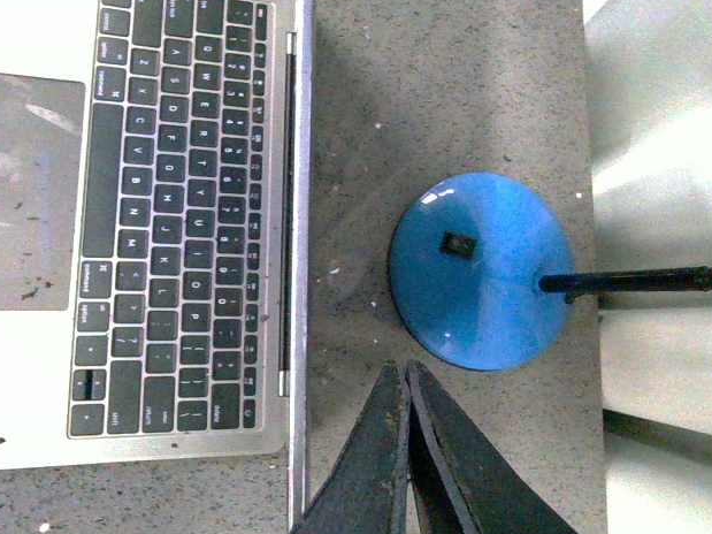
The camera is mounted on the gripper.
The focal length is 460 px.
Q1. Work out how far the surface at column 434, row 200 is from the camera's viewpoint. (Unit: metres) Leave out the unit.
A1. 0.317

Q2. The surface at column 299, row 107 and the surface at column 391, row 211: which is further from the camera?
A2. surface at column 391, row 211

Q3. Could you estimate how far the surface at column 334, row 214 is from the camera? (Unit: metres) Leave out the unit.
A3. 0.312

